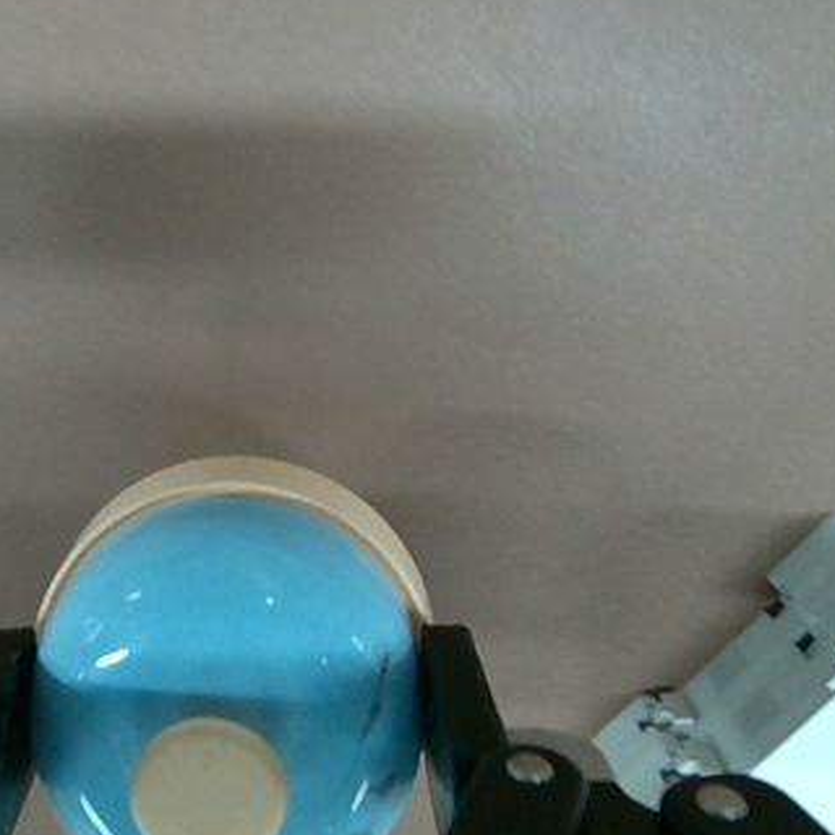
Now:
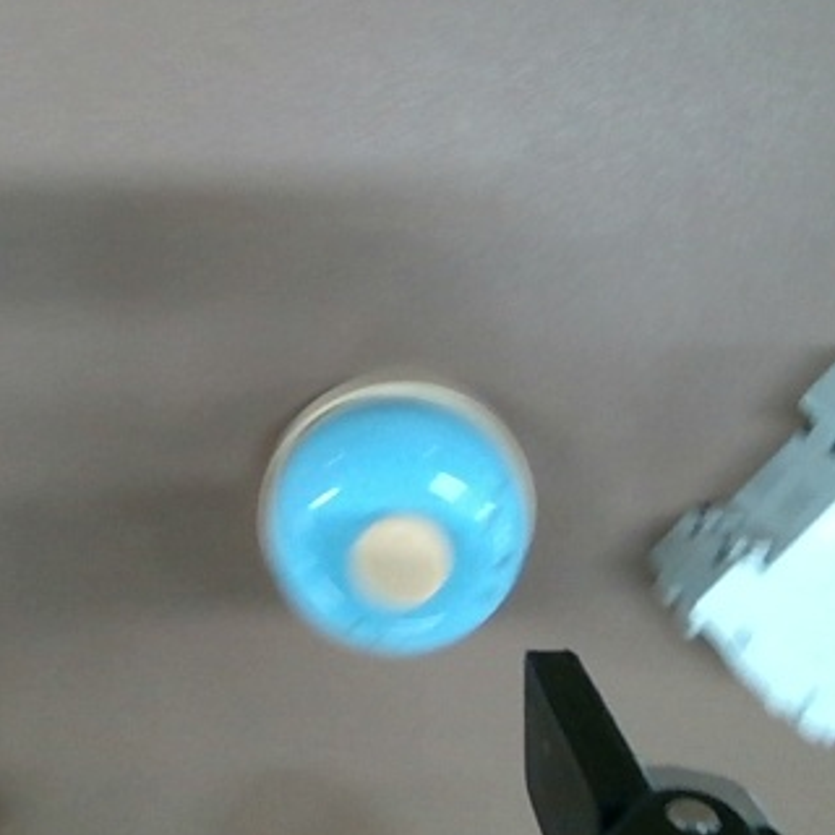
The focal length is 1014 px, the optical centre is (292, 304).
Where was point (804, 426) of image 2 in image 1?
[773, 604]
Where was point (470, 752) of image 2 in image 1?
out of view
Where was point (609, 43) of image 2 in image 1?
[553, 168]
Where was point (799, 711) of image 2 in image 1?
out of view
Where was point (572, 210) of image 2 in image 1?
[509, 358]
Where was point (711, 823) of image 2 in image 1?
on the gripper
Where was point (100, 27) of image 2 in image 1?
out of view
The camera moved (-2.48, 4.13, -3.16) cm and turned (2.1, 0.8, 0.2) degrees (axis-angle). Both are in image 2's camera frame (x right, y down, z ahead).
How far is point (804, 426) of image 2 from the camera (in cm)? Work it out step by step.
Same point in image 1: (773, 604)
Lens distortion: small
With the camera's turn undone = (773, 604) rotated by (-2.1, -0.8, -0.2) degrees = (762, 641)
Parallax in y = 641 - 426 = 215 px
Pixels from centre = 641 - 304 = 337 px
Depth = (focal length * move down - pixels from centre * move ahead) / parallax = (1014 * 4.13 - 337 * (-3.16)) / 215 = (4187.82 - (-1064.92)) / 215 = 5252.74 / 215 = 24.4 cm
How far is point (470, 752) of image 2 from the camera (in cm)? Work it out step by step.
Same point in image 1: out of view, so can't triangulate
Depth ≈ 25.9 cm
